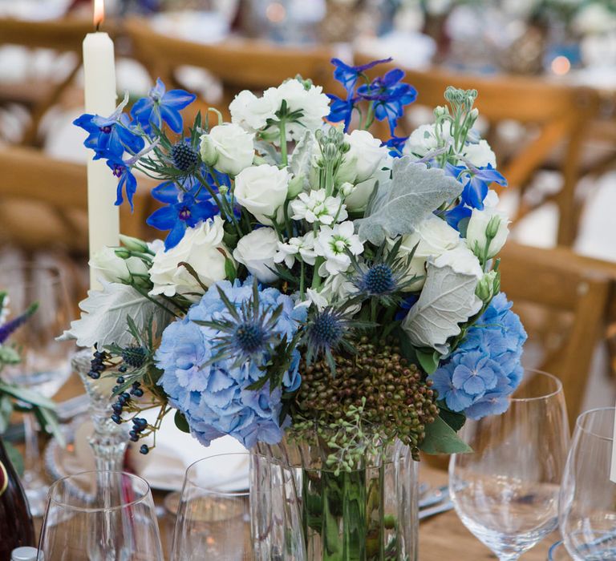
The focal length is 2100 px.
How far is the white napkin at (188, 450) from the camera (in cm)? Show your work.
Opposite edges: (151, 487), (235, 439)
Actual size ≈ 7.5 cm
Size in pixels = √((235 - 151)² + (487 - 439)²) = 97 px
Distance = focal length · actual size / size in pixels = 2100 · 7.5 / 97 = 162.4 cm
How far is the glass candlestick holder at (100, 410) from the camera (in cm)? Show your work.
Opposite edges: (89, 349), (116, 470)
Actual size ≈ 8.9 cm
Size in pixels = √((116 - 89)² + (470 - 349)²) = 124 px
Distance = focal length · actual size / size in pixels = 2100 · 8.9 / 124 = 150.7 cm
